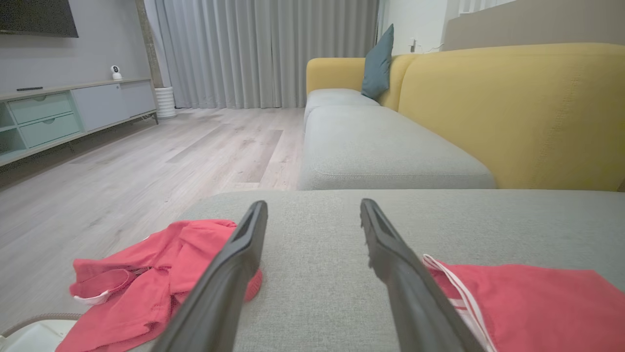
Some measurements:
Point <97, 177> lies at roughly 1.434 meters from the camera.
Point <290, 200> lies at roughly 0.469 meters from the camera.
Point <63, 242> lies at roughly 0.901 meters from the camera.
